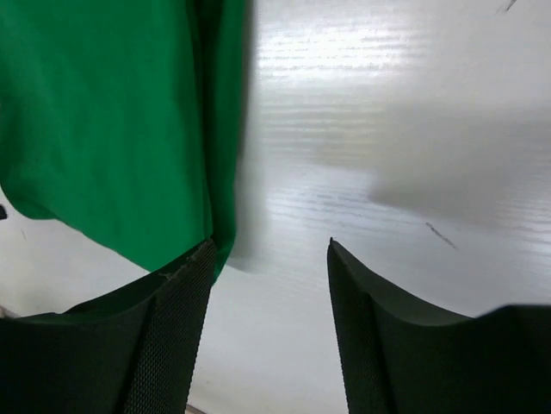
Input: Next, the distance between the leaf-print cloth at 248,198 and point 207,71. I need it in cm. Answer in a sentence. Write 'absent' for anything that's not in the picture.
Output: absent
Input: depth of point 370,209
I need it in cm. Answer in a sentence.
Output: That's 17.0 cm.
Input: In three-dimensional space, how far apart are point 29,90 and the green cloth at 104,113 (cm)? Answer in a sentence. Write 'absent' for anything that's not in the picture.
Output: The distance is about 7.6 cm.
